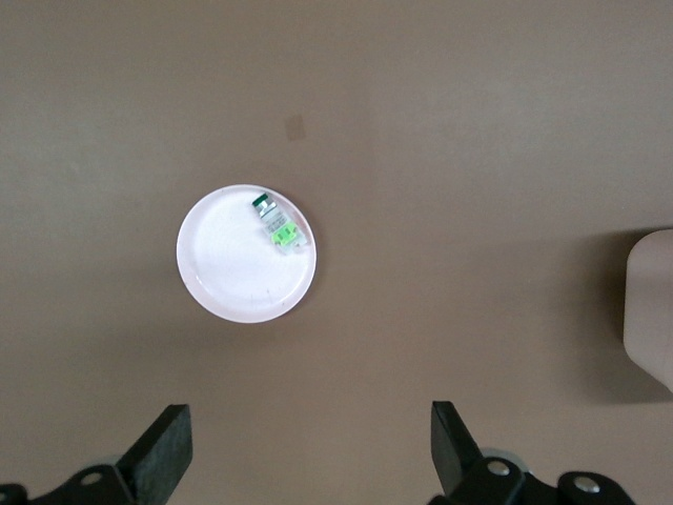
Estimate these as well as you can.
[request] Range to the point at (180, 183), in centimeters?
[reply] approximately 54.2 cm
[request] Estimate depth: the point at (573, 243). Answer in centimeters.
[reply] approximately 55.5 cm
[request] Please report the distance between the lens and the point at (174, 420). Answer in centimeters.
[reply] approximately 13.4 cm
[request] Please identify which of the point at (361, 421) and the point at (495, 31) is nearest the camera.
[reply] the point at (495, 31)
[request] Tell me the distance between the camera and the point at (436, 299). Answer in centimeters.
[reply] approximately 56.7 cm
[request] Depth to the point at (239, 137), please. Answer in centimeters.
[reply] approximately 53.2 cm
